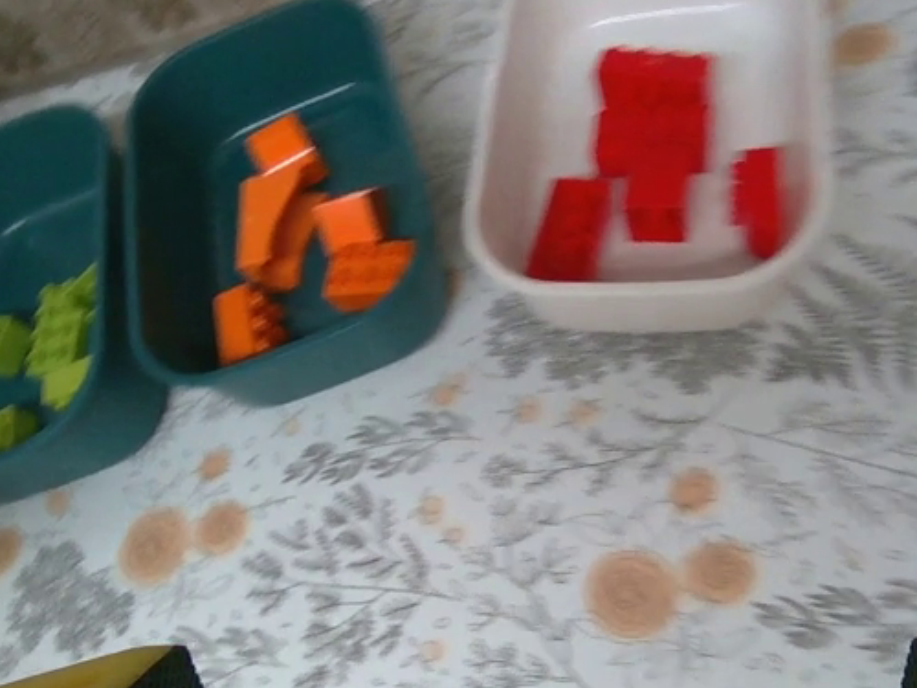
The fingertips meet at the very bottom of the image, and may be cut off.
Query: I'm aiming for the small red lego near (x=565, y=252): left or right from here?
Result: Right.
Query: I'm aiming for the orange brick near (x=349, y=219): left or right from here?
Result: Left.
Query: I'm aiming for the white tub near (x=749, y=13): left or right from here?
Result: Right.
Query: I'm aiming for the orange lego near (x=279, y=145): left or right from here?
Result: Left.
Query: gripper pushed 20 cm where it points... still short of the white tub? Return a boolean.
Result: True
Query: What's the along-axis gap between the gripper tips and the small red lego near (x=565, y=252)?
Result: 29.6 cm.
